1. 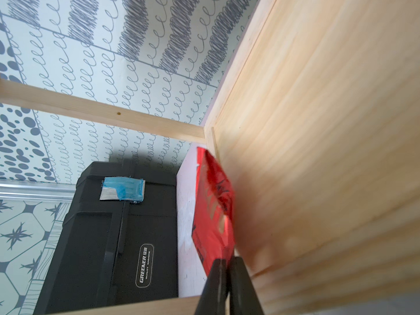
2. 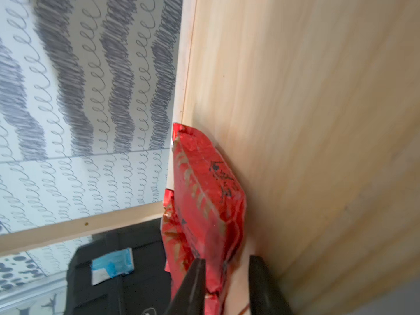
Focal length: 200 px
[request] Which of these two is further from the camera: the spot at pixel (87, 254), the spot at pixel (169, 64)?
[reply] The spot at pixel (87, 254).
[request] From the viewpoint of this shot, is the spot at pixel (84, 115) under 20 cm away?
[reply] No.
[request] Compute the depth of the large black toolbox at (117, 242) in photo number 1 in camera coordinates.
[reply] 32.2 cm.
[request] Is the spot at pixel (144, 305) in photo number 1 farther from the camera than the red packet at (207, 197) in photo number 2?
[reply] Yes.
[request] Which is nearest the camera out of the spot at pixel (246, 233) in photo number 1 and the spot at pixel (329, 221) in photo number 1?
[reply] The spot at pixel (329, 221) in photo number 1.
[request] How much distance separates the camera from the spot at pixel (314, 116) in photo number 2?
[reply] 6.2 cm.
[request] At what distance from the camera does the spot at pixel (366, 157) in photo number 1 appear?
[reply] 6.6 cm.
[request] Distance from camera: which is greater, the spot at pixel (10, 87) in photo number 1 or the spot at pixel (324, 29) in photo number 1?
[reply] The spot at pixel (10, 87) in photo number 1.
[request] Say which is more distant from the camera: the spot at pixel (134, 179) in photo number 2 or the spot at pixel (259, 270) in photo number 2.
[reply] The spot at pixel (134, 179) in photo number 2.
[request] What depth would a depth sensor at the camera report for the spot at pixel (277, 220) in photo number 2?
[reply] 8.2 cm.
